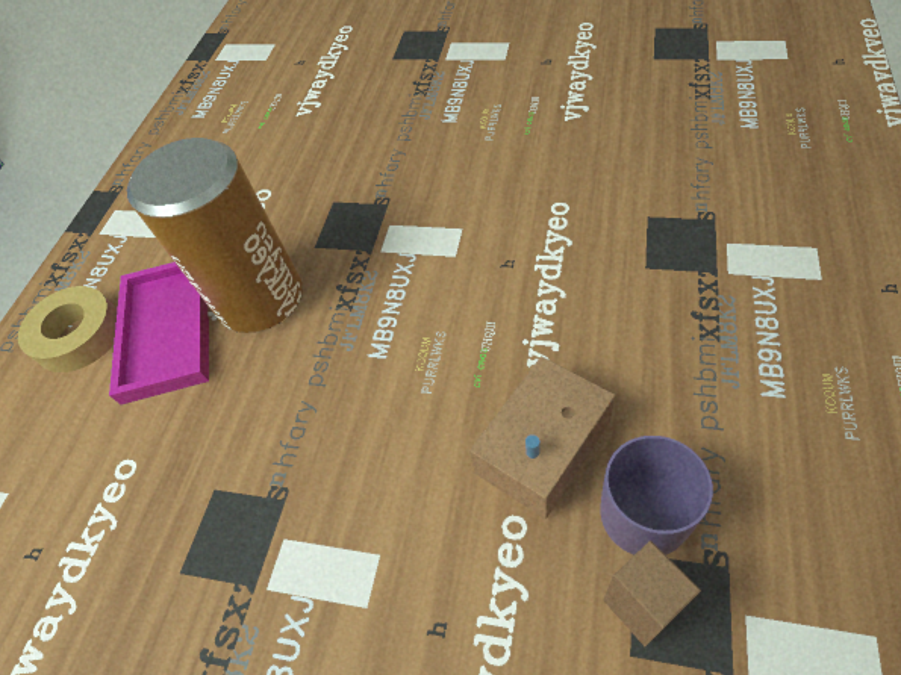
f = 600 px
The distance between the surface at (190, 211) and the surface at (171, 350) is 13.2cm.
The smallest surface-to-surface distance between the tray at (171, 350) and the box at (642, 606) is 29.2cm.
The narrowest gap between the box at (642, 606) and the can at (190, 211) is 28.1cm.
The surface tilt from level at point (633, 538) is 89 deg.
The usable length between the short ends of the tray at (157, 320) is 9.9cm.
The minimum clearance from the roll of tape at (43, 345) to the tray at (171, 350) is 0.5cm.
